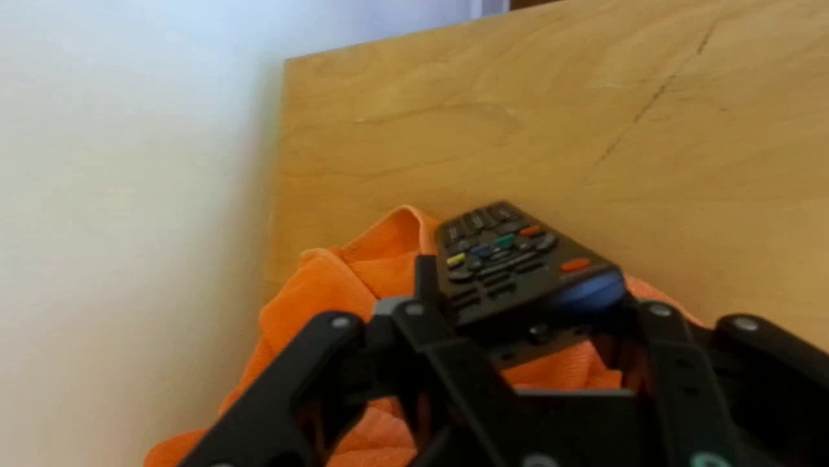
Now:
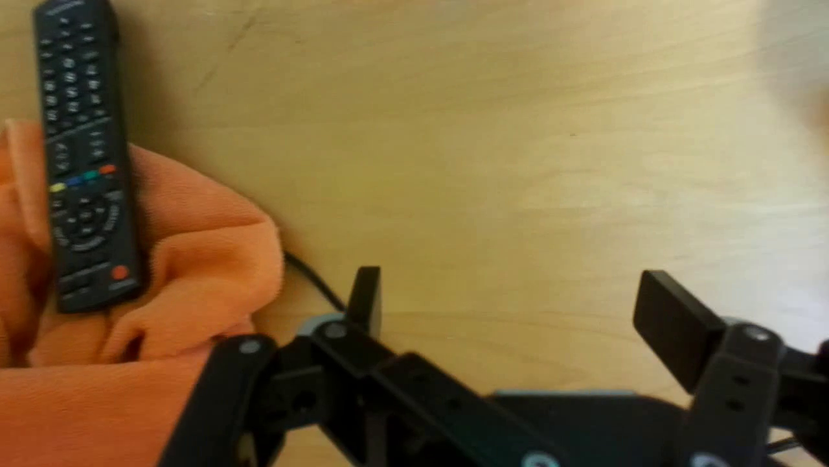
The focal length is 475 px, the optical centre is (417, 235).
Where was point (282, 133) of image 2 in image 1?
[701, 211]
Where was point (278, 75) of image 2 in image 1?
[695, 147]
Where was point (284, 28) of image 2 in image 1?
[704, 96]
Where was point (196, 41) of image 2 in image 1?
[594, 114]
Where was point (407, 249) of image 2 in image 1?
out of view
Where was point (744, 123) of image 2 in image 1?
out of view
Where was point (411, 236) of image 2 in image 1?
out of view
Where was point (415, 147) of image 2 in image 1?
out of view
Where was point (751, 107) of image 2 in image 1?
out of view
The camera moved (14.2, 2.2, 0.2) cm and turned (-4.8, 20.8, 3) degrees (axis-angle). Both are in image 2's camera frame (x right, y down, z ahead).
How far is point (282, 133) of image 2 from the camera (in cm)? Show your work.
Same point in image 1: (701, 211)
Lens distortion: small
With the camera's turn undone = (701, 211) rotated by (4.8, -20.8, -3) degrees = (500, 167)
Shift in x = 500 - 282 = 218 px
Pixels from centre = 500 - 417 = 83 px
Depth = (focal length · move right - pixels from centre · move ahead) / shift = (475 · 14.2 - 83 · 0.2) / 218 = (6745 - 16.6) / 218 = 6728.4 / 218 = 30.9 cm
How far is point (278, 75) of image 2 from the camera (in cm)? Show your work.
Same point in image 1: (695, 147)
Lens distortion: small
With the camera's turn undone = (695, 147) rotated by (4.8, -20.8, -3) degrees = (495, 110)
Shift in x = 495 - 278 = 217 px
Pixels from centre = 495 - 417 = 78 px
Depth = (focal length · move right - pixels from centre · move ahead) / shift = (475 · 14.2 - 78 · 0.2) / 217 = (6745 - 15.6) / 217 = 6729.4 / 217 = 31.0 cm
